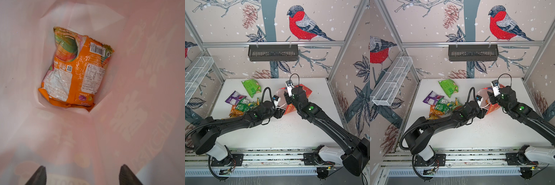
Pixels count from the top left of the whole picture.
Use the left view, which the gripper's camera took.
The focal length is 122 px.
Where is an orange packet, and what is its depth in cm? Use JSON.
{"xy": [74, 68], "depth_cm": 26.4}
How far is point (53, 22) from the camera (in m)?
0.23
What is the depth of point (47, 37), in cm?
24.1
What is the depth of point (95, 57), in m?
0.27
